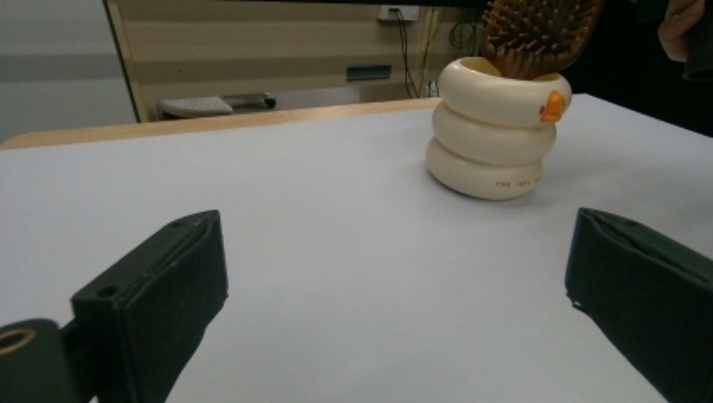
front-most of the surface at column 641, row 140, the cup at pixel column 496, row 126	The cup at pixel column 496, row 126.
greater camera distance (the surface at column 498, row 101, the surface at column 404, row 148)	The surface at column 404, row 148.
the surface at column 253, row 286 camera distance	8 in.
greater camera distance (the surface at column 145, row 115, the surface at column 27, row 27)	The surface at column 145, row 115.
camera range to the surface at column 485, row 254	10 in.
